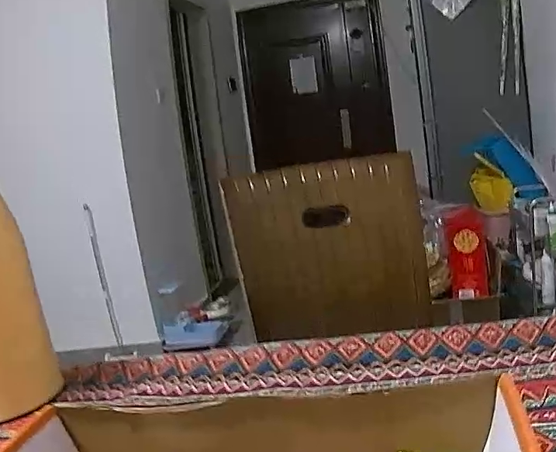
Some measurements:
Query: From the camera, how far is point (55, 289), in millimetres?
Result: About 2966 millimetres
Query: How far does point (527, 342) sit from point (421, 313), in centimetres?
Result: About 63.7 centimetres
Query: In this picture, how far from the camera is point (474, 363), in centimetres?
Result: About 50.5 centimetres
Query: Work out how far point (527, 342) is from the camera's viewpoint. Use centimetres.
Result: About 51.9 centimetres
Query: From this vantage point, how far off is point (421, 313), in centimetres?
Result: About 115.0 centimetres
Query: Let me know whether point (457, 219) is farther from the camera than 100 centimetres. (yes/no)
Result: Yes
